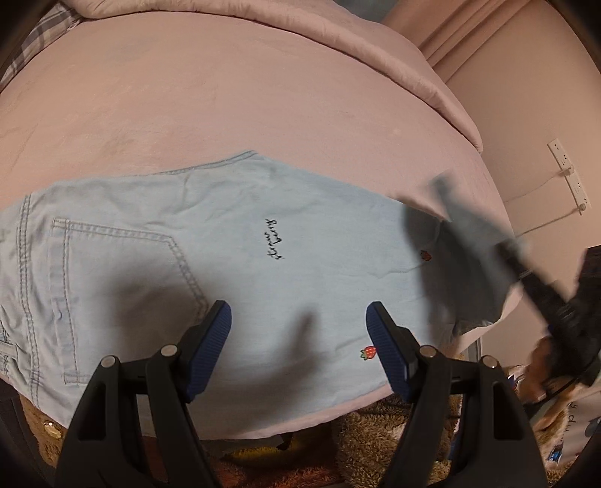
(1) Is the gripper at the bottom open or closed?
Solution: The gripper at the bottom is open.
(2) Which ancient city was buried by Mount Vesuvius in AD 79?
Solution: Pompeii was buried by the eruption of Mount Vesuvius in AD 79.
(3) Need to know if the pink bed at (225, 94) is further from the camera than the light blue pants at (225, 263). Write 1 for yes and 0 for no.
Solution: 1
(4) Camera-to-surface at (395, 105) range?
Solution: 0.434 m
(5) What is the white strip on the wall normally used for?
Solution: plugging in electrical devices
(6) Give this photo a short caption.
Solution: Handling pale jeans on a pink bed
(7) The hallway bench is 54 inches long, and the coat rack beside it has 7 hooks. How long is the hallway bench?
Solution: The hallway bench is 54 inches long.
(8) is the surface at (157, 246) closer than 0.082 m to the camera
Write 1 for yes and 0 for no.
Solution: 0
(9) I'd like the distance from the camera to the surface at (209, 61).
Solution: 0.236 m
